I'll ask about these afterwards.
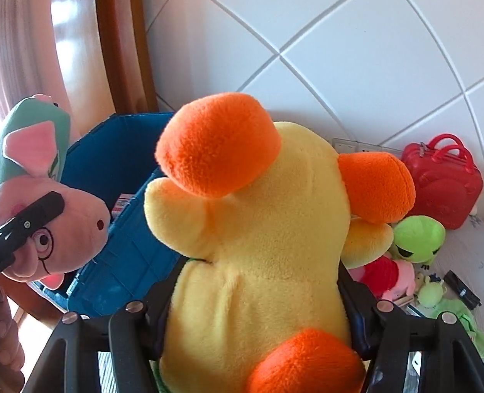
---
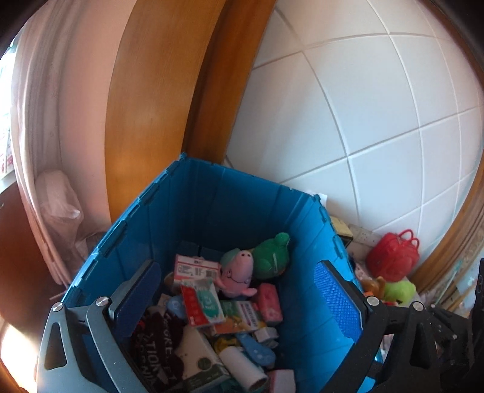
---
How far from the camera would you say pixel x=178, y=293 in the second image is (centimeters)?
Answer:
38.1 centimetres
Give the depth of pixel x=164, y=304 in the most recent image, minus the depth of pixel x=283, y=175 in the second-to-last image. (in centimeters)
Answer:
23.8 centimetres
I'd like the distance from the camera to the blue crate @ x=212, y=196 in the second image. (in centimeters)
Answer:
51.8 centimetres
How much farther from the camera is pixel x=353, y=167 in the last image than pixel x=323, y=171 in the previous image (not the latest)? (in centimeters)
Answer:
50.3 centimetres
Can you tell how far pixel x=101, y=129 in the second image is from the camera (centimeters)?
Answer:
56.7 centimetres
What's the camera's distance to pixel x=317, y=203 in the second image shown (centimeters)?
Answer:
46.9 centimetres
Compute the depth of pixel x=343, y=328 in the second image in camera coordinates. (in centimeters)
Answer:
6.7 centimetres
